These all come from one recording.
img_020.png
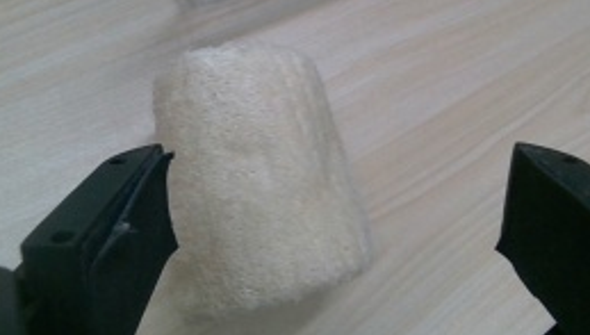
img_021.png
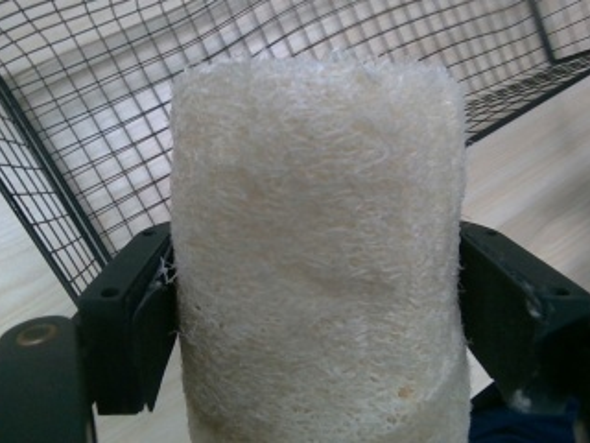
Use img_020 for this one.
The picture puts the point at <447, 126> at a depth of 236 mm.
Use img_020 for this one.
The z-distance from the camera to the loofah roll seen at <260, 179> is 139 mm.
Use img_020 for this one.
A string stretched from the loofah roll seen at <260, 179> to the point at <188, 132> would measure 25 mm.
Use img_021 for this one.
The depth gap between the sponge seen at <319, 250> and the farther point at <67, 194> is 149 mm.
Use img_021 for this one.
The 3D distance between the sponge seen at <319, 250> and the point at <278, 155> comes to 17 mm.
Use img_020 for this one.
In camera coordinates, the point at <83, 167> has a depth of 184 mm.
